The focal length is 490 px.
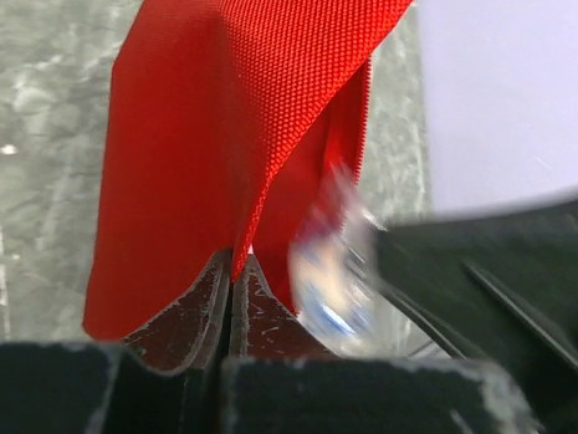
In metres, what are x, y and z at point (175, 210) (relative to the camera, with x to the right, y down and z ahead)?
(-0.037, -0.002, 0.158)

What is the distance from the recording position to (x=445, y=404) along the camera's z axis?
0.033m

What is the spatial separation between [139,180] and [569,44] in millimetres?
659

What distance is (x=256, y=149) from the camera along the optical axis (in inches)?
4.58

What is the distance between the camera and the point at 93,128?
1.006ft

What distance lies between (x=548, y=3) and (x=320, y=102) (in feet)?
2.223

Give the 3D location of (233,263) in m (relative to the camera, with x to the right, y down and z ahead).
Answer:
(-0.015, 0.012, 0.128)

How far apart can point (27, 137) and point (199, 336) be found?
24.5cm

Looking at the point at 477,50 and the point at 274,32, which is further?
the point at 477,50

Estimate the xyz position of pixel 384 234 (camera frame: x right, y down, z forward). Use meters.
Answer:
(0.029, 0.005, 0.153)

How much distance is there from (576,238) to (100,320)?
0.577ft

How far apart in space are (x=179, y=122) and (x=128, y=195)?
1.52 inches

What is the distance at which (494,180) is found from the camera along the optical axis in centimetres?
70.8

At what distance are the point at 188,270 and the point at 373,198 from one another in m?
0.453

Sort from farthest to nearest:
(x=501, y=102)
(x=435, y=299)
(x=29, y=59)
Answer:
(x=501, y=102), (x=29, y=59), (x=435, y=299)

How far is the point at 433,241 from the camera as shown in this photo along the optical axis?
147 mm

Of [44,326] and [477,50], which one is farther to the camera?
[477,50]

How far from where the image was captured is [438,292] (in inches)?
5.98

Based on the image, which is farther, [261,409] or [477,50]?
[477,50]

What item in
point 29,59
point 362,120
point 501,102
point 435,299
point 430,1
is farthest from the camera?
point 430,1

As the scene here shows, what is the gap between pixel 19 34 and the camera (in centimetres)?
27.1

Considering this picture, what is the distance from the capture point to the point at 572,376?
0.493 ft

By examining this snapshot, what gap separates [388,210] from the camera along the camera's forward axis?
620 millimetres
